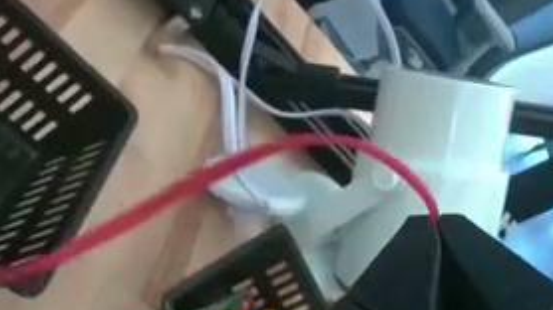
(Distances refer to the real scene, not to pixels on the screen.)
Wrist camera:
> Based on this photo, what's the distance between the point at (329, 257) and the point at (259, 100)? Tell me briefly.
Looks like 13.0cm.
> camera distance: the point at (448, 138) less than the point at (259, 100)? True or false?
True.
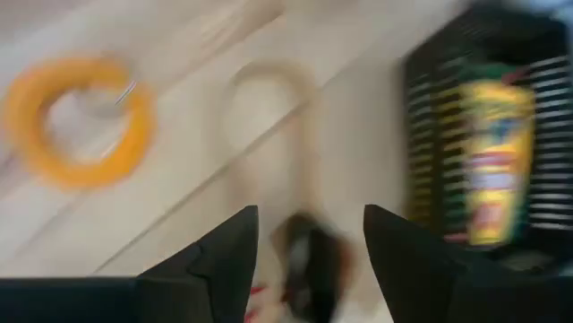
> Based on this photo, what's the distance between the point at (241, 259) and the point at (466, 95)? Tell me briefly.
Looks like 15.7cm.
> camera distance: the point at (17, 154) less than the point at (500, 150)? True or false?
True.
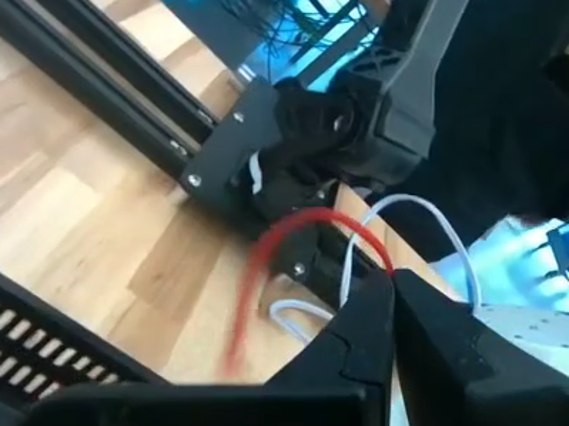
> Based on this photo, what's the distance between the point at (321, 23) and the point at (431, 193)? Tell me briefly.
Looks like 204.2cm.
> camera distance: the point at (321, 23) less than the point at (431, 193)? True or false?
False.
